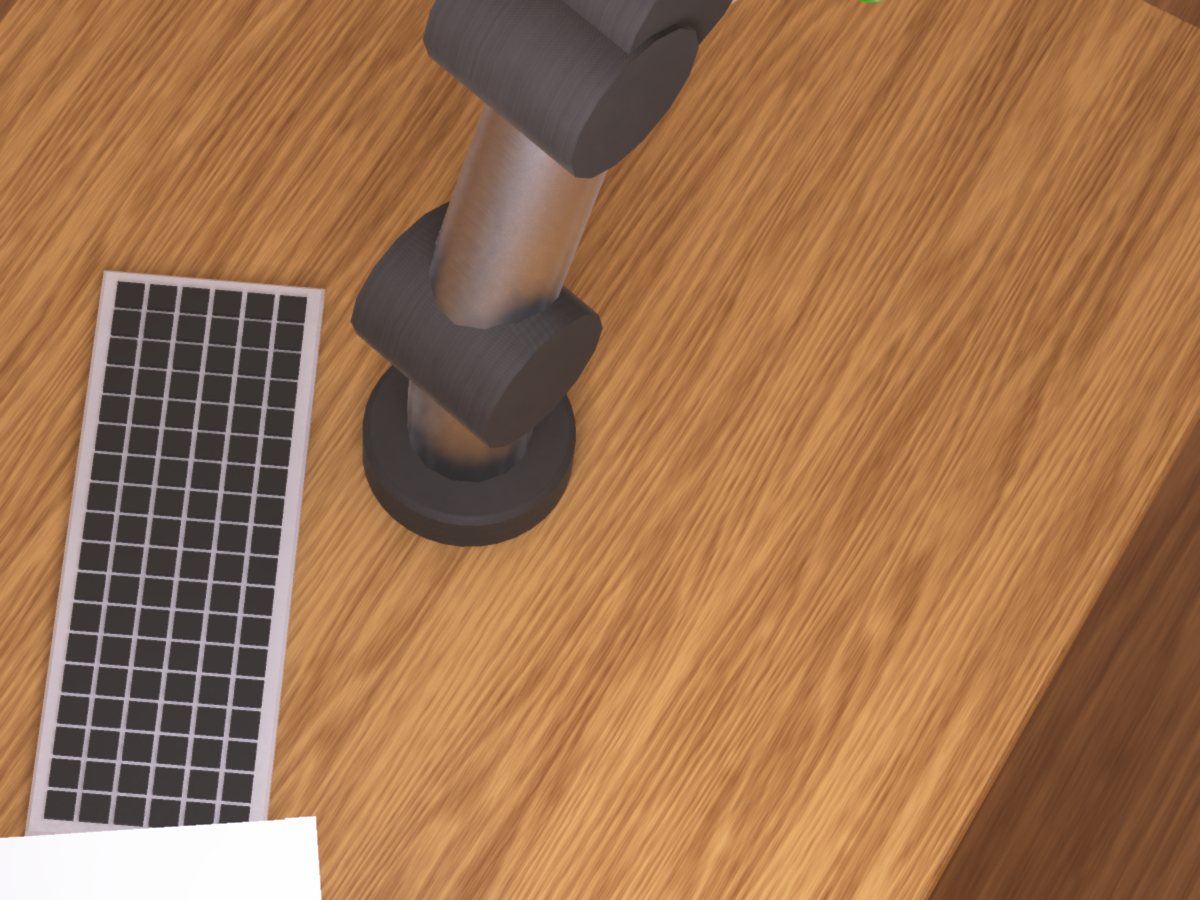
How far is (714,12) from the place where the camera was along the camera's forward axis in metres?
1.98

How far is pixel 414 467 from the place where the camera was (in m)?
2.26

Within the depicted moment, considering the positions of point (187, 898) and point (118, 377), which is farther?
point (118, 377)

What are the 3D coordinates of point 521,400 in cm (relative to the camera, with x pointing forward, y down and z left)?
(214.8, -2.7, 4.2)

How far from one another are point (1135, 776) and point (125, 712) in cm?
108.4

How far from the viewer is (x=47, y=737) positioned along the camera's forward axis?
2192mm

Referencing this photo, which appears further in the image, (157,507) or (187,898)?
(157,507)

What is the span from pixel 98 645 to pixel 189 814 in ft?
0.38

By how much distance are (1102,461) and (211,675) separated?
53.7cm

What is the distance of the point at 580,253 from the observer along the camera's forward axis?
7.789 ft

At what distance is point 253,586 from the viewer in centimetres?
224.3

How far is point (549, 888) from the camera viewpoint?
2184 mm

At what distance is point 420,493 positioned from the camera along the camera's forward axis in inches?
88.71

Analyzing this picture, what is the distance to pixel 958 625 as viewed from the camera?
227.4 centimetres

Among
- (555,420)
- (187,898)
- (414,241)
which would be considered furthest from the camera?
(555,420)

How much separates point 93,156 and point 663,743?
1.658ft

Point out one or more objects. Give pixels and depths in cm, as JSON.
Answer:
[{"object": "keyboard", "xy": [178, 557], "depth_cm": 224.8}]

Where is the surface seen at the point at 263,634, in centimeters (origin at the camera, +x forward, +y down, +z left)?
(222.6, 10.3, 18.8)
